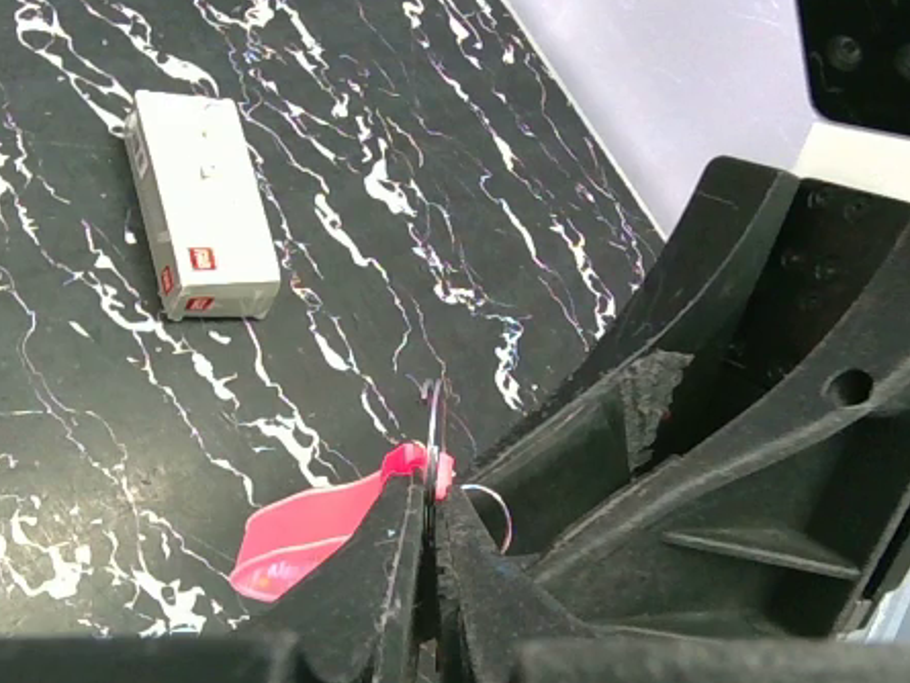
gripper aperture needed for the white box in centimeters? Answer in a sentence.
That'd be about 5.9 centimeters.
Compute the real length of the white box. Measure in centimeters. Tell me briefly.
around 11.8 centimeters
Distance of the white box seen at column 195, row 180 relative to the pink tag seen at column 295, row 534 in centimeters? Tell me briefly.
About 25.7 centimeters apart.
